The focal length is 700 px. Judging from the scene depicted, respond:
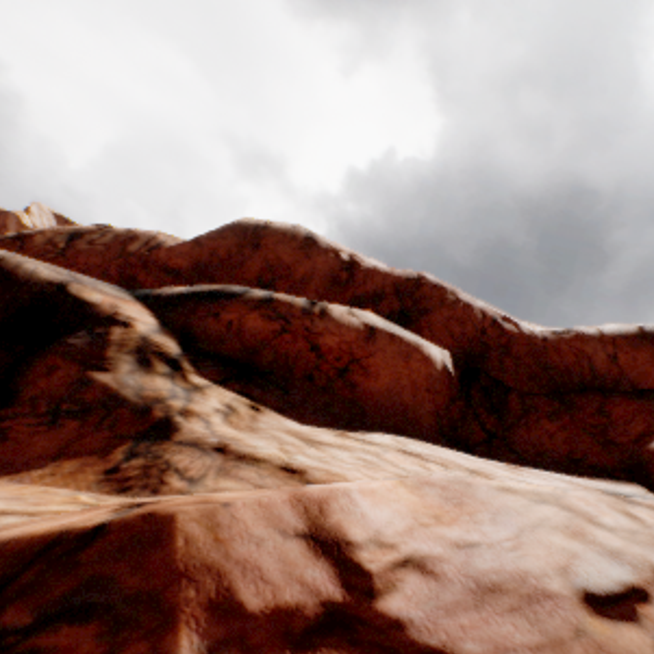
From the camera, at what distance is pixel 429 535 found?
476cm

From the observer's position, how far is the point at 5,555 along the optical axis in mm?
4514

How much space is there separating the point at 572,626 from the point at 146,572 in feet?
8.33

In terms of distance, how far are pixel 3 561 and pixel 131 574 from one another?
1076 mm

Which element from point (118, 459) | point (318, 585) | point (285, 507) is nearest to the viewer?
point (318, 585)

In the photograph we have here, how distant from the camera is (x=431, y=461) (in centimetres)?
1162

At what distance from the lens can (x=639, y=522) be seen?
5.35 m

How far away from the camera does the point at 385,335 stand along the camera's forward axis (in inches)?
615

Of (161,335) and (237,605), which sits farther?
(161,335)

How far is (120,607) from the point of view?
12.1 ft

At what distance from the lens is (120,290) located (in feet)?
54.3

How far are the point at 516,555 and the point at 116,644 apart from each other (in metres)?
2.66

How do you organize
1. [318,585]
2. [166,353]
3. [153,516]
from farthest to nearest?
[166,353]
[153,516]
[318,585]

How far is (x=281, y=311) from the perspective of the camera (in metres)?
15.4

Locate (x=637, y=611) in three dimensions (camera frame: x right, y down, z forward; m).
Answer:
(2.03, 1.86, 4.14)

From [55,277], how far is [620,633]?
13704 mm

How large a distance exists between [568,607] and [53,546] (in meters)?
3.26

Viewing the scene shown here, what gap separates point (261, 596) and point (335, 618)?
436 millimetres

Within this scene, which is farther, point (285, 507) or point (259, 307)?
point (259, 307)

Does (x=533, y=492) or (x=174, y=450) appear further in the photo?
(x=174, y=450)

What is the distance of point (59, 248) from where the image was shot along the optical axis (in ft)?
79.4

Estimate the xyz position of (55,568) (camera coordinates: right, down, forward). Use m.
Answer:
(-1.59, 1.45, 4.18)

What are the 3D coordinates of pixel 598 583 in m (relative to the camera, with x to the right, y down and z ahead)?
(1.86, 1.76, 4.41)
